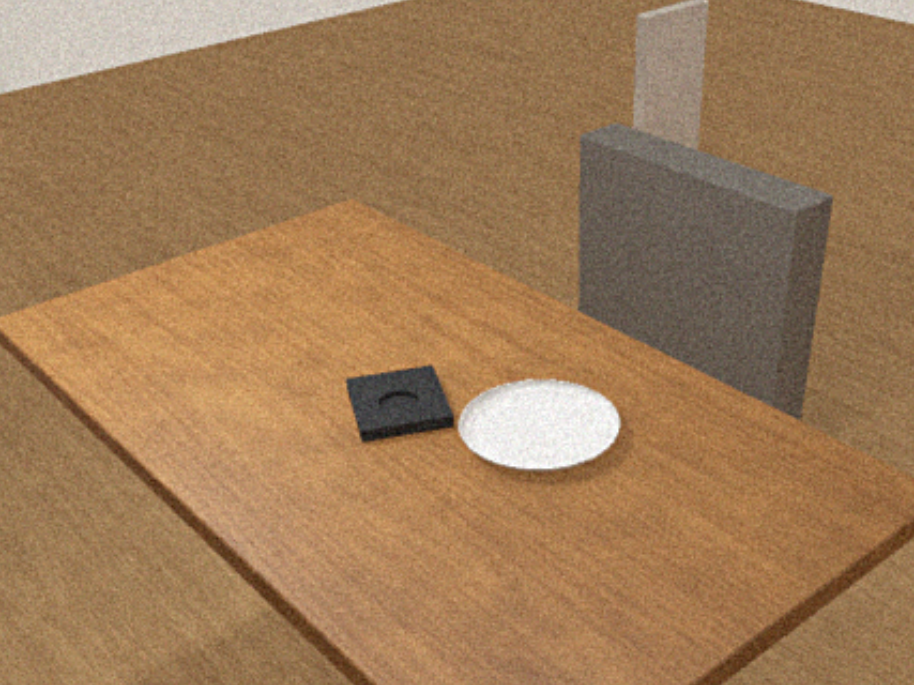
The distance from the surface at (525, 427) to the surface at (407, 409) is 13 centimeters.
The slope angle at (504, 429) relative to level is 0°.
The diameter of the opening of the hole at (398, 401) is 4 centimeters.
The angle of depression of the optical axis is 30°.
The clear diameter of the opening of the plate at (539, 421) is 17 centimeters.
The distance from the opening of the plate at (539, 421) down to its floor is 1 centimeter.
